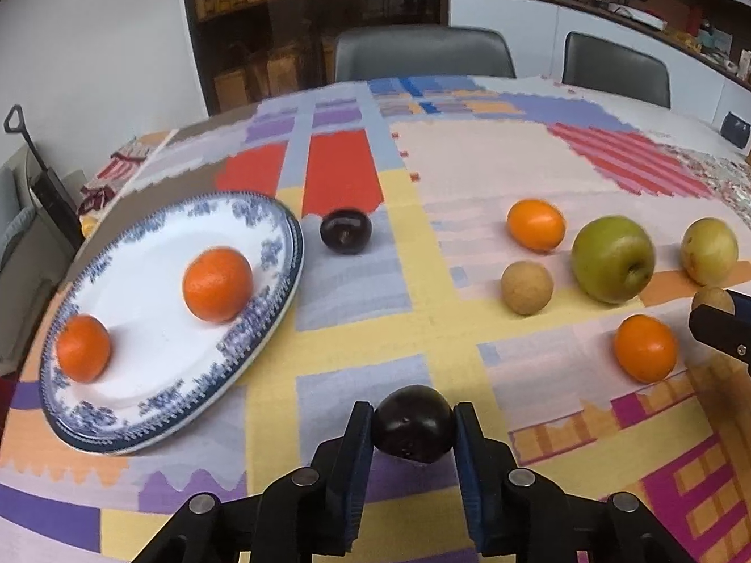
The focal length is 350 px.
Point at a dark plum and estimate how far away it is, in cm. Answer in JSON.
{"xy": [414, 431], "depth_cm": 10.6}
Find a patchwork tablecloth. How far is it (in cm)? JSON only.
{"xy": [360, 302], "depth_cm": 18.3}
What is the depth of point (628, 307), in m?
0.180
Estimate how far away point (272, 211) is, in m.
0.219
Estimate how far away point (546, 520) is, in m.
0.062
